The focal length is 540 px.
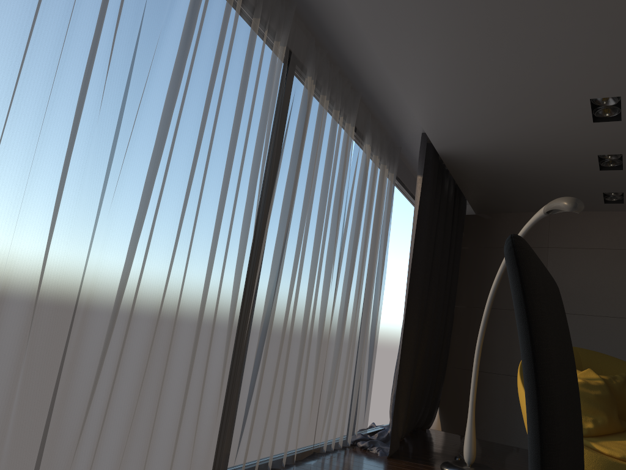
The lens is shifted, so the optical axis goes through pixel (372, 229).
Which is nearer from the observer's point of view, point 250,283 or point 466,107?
point 250,283

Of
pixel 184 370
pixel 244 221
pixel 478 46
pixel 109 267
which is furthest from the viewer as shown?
pixel 478 46

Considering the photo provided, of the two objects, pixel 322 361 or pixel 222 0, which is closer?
pixel 222 0

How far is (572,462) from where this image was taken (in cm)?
73

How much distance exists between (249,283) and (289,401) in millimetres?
923

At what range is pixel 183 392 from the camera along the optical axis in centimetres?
239

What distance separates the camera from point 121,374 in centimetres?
213

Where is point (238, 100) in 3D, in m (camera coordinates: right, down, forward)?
(-0.67, -0.65, 2.69)

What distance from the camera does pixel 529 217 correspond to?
603cm

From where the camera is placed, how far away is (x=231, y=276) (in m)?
2.73

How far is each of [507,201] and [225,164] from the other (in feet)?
12.6

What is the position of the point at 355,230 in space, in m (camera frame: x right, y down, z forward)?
(-0.13, 0.01, 4.20)

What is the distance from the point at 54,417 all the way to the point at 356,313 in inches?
107

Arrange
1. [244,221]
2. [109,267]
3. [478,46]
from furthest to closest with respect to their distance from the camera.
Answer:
[478,46] > [244,221] > [109,267]

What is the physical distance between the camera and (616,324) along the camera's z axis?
5.36 meters

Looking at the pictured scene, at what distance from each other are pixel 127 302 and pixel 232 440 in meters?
1.11

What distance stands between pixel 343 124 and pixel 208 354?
2.06m

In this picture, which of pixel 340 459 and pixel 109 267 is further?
pixel 340 459

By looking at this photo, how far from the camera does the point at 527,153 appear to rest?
442 centimetres

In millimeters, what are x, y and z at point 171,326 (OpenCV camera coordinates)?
(-869, 419, 2328)

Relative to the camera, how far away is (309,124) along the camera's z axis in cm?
353

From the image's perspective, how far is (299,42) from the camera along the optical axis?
3318 millimetres

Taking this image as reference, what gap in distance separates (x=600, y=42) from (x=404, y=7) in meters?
1.05
